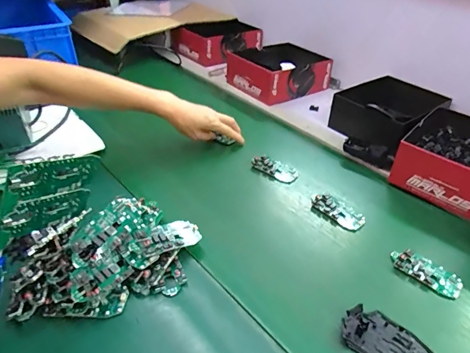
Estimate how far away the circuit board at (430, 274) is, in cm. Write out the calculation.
Edges: (390, 252), (460, 292)
Physical span ≈ 11.6 cm
Apparent span = √((460 − 390)² + (292 − 252)²) = 81 px
Focal length ≈ 360 px
Distance from the camera = focal length × physical span ÷ apparent span = 360 × 11.6 ÷ 81 = 51.6 cm
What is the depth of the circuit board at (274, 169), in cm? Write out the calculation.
Edges: (252, 159), (297, 179)
Physical span ≈ 9.5 cm
Apparent span = √((297 − 252)² + (179 − 159)²) = 49 px
Distance from the camera = focal length × physical span ÷ apparent span = 360 × 9.5 ÷ 49 = 69.8 cm
